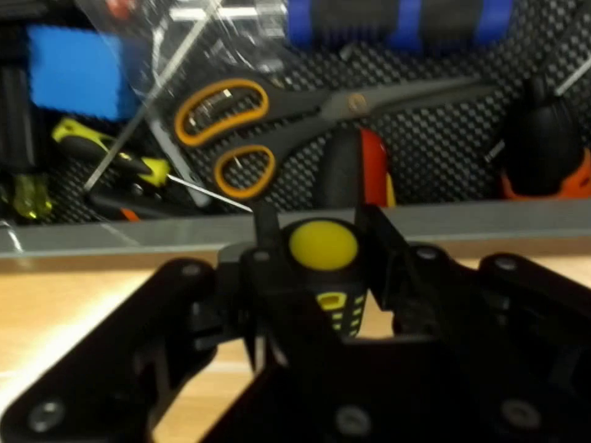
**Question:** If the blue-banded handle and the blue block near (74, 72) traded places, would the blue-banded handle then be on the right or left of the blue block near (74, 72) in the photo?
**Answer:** left

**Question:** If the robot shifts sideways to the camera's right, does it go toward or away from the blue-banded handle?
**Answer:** toward

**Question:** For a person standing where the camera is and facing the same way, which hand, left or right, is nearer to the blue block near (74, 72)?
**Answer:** left

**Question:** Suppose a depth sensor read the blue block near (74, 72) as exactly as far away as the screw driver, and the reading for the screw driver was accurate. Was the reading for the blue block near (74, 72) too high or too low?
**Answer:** too low

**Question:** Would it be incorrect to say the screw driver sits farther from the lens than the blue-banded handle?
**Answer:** yes

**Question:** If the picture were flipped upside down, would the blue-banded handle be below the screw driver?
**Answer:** yes

